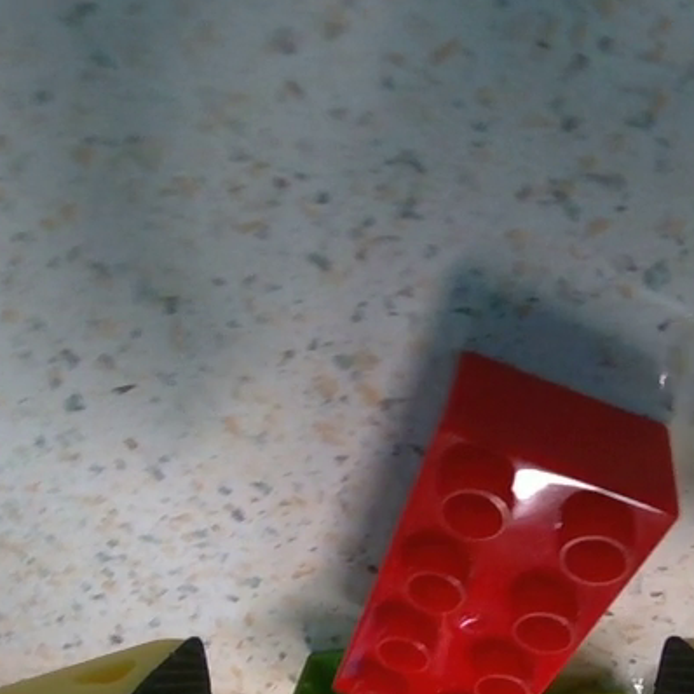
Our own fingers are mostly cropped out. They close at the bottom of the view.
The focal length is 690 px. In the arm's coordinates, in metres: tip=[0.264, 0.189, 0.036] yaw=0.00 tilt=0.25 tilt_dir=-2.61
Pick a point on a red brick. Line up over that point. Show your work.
Red brick: pixel (517, 543)
Going straight down, the gripper lands at: (446, 620)
Error right in the image ≈ 0.009 m
Error up in the image ≈ 0.017 m
Image right, in the arm's axes = (cos(yaw), sin(yaw)) = (cos(0.00), sin(0.00)) = (1.000, 0.000)
Image up, in the arm's axes = (-sin(yaw), cos(yaw)) = (0.000, 1.000)
Move = error right × image right + error up × image up = 0.009 × (1.000, 0.000) + 0.017 × (0.000, 1.000) = (0.009, 0.017) m
Target = tip + move = (0.264, 0.189) + (0.009, 0.017) = (0.273, 0.206) m
Length of the move = √(0.009² + 0.017²) = 0.019 m
Lined up already (within 0.02 m)? 0.019 < 0.02, so yes
